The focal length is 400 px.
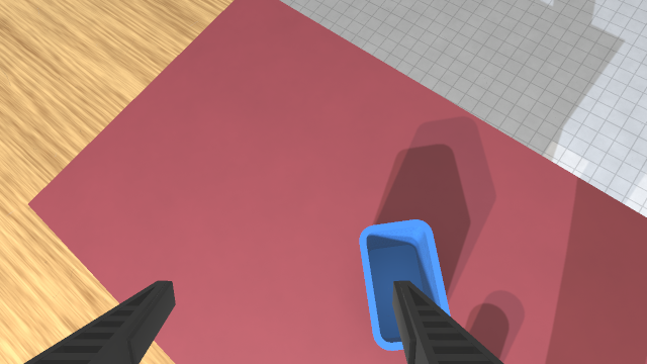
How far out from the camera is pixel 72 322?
41.2 centimetres

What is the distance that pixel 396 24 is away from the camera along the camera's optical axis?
1.305 meters

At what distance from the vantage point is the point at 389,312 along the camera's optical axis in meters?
0.375

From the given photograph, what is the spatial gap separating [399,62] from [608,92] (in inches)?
23.69

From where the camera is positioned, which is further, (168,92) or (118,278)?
(168,92)

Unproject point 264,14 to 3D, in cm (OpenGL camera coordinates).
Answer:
(-7.7, 21.8, -51.6)

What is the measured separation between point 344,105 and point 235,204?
16.7 centimetres

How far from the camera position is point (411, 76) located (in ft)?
4.050

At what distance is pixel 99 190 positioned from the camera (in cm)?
45.9

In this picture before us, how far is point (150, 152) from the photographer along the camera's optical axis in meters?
0.468

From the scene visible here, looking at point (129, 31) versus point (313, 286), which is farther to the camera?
point (129, 31)

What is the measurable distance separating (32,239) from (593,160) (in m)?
1.247

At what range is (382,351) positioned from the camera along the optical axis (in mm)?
367

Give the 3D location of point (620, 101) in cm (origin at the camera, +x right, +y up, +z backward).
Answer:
(84.5, 22.9, -112.7)

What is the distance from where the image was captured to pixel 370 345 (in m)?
0.370

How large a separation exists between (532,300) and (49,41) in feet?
2.203

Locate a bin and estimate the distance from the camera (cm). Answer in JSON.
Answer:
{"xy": [396, 262], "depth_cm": 38.9}
